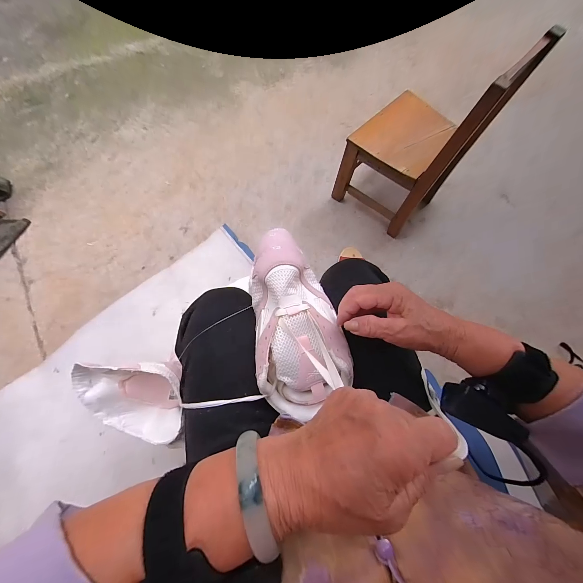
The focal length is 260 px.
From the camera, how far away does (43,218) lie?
36.42 inches

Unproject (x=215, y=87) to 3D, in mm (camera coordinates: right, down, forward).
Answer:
(-337, -908, 1140)

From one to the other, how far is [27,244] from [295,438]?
119.0 cm

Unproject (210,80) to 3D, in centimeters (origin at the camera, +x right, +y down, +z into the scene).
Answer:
(-36.0, -94.2, 114.7)

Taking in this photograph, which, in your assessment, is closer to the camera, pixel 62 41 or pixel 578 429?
pixel 578 429

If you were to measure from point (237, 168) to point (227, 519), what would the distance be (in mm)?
1050

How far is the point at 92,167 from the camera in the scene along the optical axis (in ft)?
3.252

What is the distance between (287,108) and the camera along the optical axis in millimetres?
1078

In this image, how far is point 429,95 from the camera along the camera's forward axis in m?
1.077

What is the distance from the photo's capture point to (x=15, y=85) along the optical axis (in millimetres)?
1148

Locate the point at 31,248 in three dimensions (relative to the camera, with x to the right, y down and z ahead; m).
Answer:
(-0.895, -0.149, 0.883)

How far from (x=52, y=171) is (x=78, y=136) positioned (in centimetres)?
18.1

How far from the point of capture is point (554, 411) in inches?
8.71

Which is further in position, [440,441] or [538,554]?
[538,554]

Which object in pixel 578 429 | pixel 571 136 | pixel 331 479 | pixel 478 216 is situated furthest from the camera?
pixel 478 216

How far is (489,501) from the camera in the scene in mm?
209

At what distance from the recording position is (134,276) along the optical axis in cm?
85.3

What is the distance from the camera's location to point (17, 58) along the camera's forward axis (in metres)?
1.230

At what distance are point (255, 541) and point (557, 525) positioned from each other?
0.210 m

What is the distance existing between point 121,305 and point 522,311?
131.9 centimetres

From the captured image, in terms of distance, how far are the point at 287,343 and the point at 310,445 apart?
15.1 centimetres

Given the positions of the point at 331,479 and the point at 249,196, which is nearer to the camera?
the point at 331,479

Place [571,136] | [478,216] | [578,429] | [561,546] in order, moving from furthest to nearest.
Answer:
[478,216] > [571,136] > [578,429] > [561,546]
